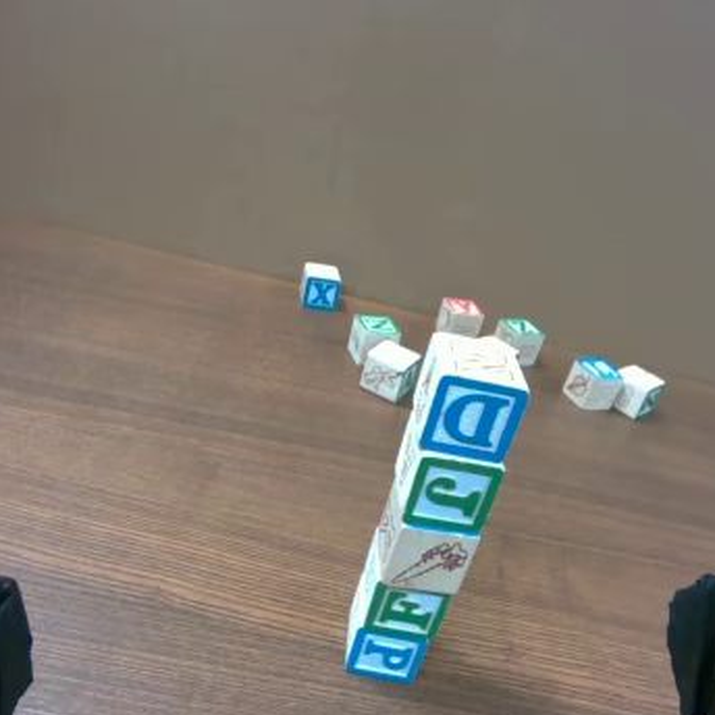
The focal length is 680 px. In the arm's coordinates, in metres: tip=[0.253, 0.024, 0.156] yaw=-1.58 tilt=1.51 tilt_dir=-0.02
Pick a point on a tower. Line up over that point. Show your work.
Tower: at (437, 510)
Going straight down, the gripper lands: below the image
Error right in the image ~ 0.044 m
Error up in the image ~ 0.111 m
Image right, in the arm's axes = (cos(yaw), sin(yaw)) = (cos(-1.58), sin(-1.58)) = (-0.009, -1.000)
Image up, in the arm's axes = (-sin(yaw), cos(yaw)) = (1.000, -0.009)
Move = error right * image right + error up * image up = 0.044 * (-0.009, -1.000) + 0.111 * (1.000, -0.009) = (0.111, -0.045) m
Goal = tip + move = (0.253, 0.024) + (0.111, -0.045) = (0.364, -0.021) m
Distance to move = sqrt(0.111**2 + (-0.045)**2) = 0.120 m
Already lined up (within 0.02 m)? 0.120 >= 0.02, so no
